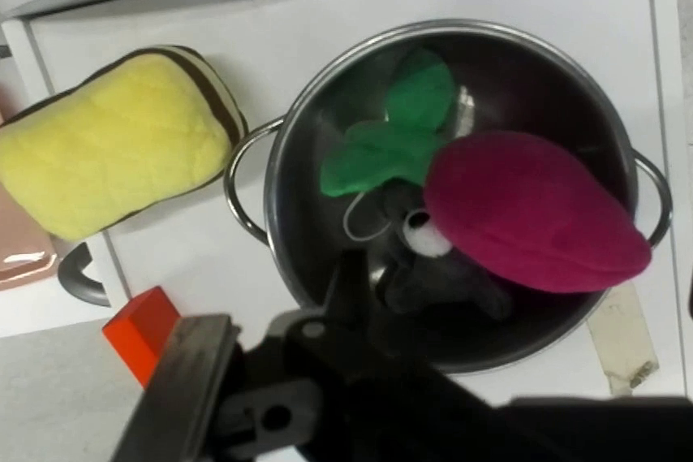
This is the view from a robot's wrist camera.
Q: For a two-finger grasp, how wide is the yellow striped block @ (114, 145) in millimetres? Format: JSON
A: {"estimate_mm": 46}
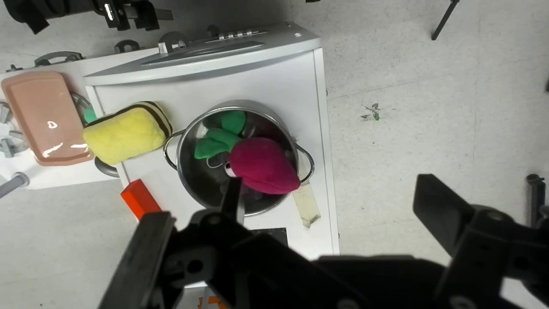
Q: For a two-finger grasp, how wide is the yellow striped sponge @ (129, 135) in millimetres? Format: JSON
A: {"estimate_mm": 48}
